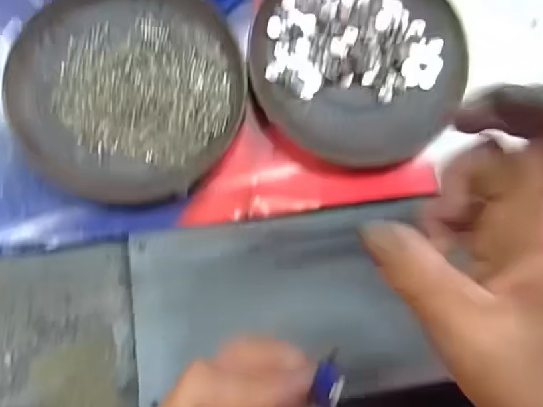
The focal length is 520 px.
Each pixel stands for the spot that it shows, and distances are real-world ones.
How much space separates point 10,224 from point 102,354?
81 mm

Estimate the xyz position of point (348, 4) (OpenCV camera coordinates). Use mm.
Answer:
(41, -107, 276)

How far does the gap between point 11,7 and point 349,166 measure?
0.657 feet

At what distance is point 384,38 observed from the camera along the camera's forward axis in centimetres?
27.7

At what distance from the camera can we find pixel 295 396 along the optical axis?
0.167m

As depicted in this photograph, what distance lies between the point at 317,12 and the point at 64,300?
0.199 m

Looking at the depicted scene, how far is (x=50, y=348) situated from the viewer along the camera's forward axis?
0.871 feet

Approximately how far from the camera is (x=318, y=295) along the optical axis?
0.264 m

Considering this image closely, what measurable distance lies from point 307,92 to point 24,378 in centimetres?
20.4

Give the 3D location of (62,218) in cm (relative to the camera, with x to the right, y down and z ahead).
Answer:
(-10.6, 0.7, 26.5)

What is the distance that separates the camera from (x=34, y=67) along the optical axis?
0.265 meters

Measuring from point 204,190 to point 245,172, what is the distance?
2.4cm

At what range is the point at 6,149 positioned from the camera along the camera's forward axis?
0.270 m

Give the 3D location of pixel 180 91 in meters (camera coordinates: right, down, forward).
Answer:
(-0.048, -0.058, 0.271)

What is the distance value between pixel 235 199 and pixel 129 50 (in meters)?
0.096

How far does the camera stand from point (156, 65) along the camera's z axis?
0.273 metres

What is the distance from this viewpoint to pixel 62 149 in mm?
262

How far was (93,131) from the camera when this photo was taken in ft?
0.870
